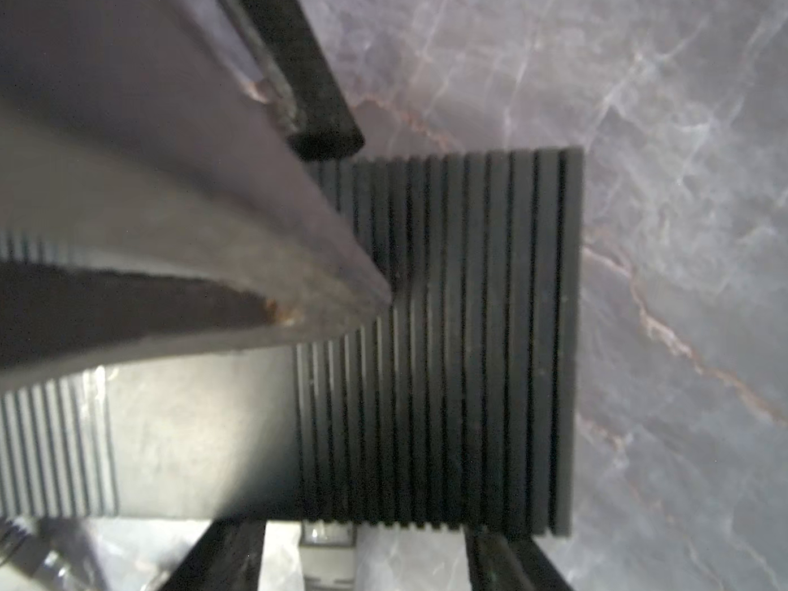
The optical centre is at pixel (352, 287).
Query: Give the coordinates of the loose connector relative to where the fingertips meet when the gripper is closed, in inches, camera axes x right, y forward, z up.
Result: (-3.8, 0.5, -0.9)
Query: Position of the grey-white plug w.r.t. the fingertips, camera axes x right, y forward, z up, in inches.
Result: (-0.3, -0.4, -0.4)
